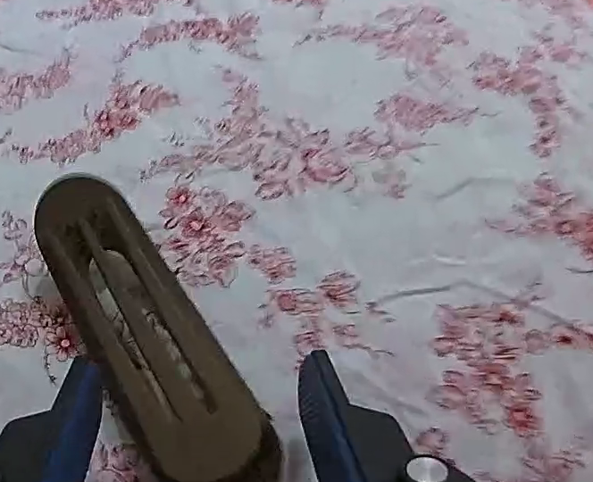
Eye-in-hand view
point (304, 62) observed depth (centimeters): 22
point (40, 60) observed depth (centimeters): 23
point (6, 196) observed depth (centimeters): 18
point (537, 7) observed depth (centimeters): 24
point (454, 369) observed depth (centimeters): 14
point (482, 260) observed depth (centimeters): 16
